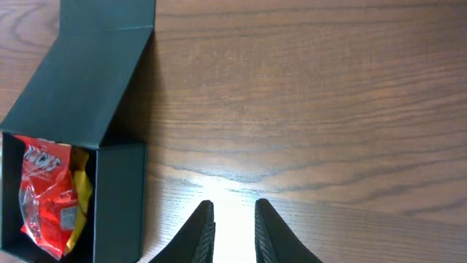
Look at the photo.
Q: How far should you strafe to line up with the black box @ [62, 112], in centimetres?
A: Probably 22.6 cm to the left.
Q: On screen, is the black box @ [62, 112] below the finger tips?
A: No.
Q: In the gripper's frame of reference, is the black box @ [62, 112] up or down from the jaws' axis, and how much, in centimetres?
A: In the gripper's frame, the vertical correction needed to align with the black box @ [62, 112] is 3.7 cm down.
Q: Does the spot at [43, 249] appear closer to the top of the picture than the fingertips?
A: No.
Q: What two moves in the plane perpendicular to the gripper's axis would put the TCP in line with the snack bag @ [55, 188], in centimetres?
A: The gripper should go 23.6 cm to the left and 13.1 cm down.
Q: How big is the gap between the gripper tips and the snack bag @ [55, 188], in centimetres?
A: That's about 32.4 cm.
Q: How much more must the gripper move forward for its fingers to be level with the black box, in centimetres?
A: 22.0 cm or so.
